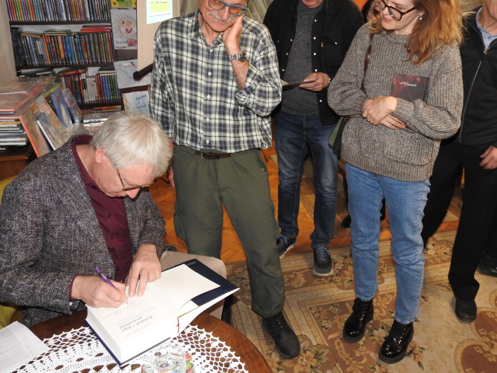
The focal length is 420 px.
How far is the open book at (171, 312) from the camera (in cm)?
108.9
